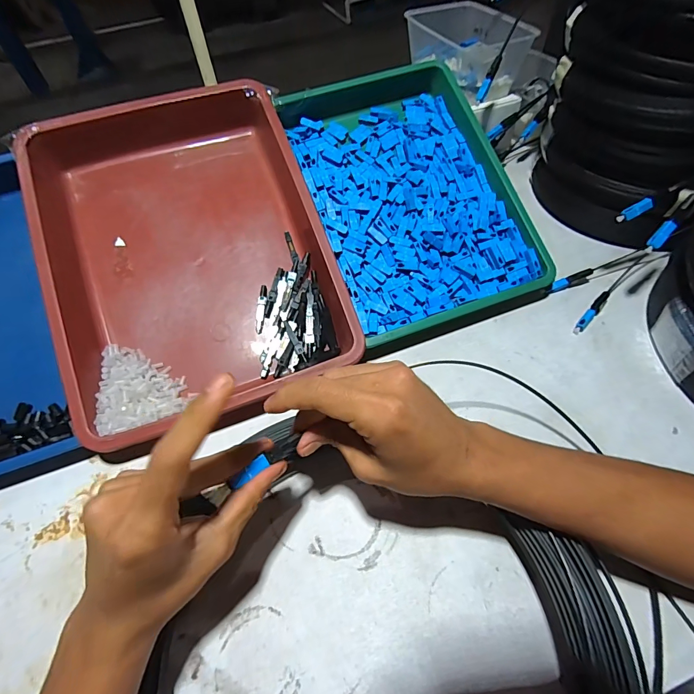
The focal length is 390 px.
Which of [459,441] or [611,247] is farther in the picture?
[611,247]

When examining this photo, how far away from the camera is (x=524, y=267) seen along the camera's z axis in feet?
1.400

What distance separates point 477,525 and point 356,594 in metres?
0.107

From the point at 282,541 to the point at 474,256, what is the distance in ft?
1.141

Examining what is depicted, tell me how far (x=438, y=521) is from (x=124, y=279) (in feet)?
1.287

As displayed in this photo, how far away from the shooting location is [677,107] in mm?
357

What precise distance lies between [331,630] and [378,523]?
0.079m

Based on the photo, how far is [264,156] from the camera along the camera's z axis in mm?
462

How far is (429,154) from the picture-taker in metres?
0.472

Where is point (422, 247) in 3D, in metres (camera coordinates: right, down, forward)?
(0.086, -0.114, 0.439)

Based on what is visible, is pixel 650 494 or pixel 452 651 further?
pixel 452 651

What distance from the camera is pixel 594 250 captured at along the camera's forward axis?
0.473 meters

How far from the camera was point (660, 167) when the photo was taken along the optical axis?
0.385 m

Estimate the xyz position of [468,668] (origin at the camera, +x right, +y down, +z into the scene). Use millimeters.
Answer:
(80, 210, 253)

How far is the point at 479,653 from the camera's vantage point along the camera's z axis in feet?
0.844

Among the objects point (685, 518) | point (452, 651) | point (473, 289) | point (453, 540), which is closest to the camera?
point (685, 518)

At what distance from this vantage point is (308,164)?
45.2 cm

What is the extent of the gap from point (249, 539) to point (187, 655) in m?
0.081

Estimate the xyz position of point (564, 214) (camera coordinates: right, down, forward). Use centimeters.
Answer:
(28.6, -17.5, 50.9)

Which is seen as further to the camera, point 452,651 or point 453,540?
point 453,540

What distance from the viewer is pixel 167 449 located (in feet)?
0.576

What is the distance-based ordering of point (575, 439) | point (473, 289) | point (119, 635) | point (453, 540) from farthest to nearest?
point (473, 289) → point (575, 439) → point (453, 540) → point (119, 635)

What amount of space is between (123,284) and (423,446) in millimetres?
364
